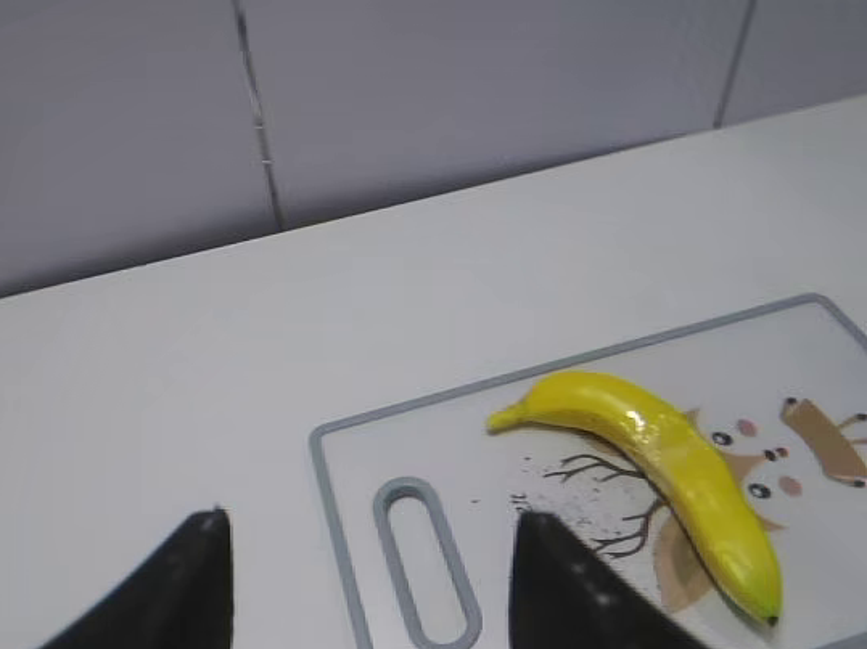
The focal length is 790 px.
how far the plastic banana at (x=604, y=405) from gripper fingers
379mm
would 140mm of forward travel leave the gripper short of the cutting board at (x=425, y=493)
yes
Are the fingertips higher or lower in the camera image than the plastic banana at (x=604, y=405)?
lower
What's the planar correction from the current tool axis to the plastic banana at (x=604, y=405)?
143mm right and 117mm down
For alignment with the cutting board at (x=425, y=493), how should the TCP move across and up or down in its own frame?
37mm right and 170mm down
